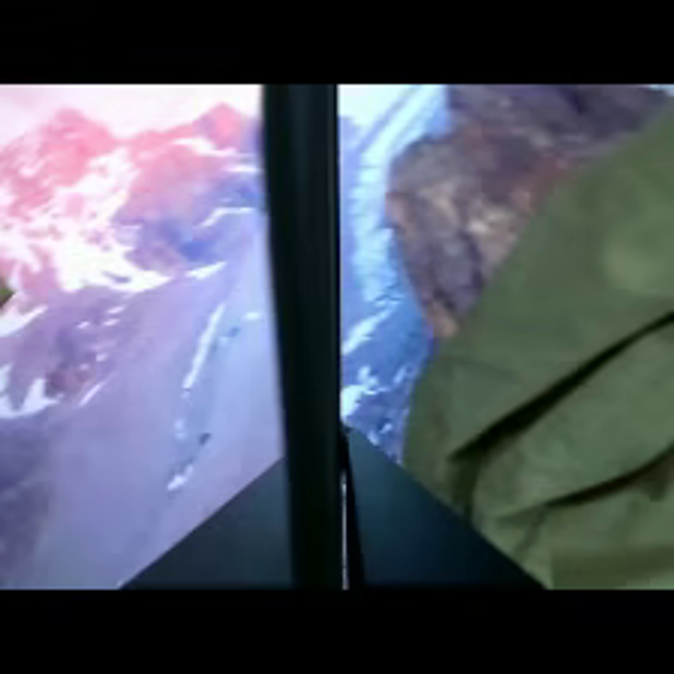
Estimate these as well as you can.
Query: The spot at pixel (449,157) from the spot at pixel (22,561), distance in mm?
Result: Straight line: 365 millimetres.
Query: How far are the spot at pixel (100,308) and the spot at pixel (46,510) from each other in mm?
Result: Looks like 133 millimetres.
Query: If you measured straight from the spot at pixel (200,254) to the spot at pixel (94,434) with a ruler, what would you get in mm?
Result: Roughly 131 millimetres in a straight line.
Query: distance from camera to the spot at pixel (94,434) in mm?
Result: Approximately 453 millimetres.
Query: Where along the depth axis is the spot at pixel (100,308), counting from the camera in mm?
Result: Close to 448 millimetres.
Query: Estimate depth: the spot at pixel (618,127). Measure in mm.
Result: I'd say 423 millimetres.
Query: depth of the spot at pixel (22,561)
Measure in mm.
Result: 459 millimetres.
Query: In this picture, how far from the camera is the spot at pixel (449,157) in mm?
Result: 429 millimetres, roughly.
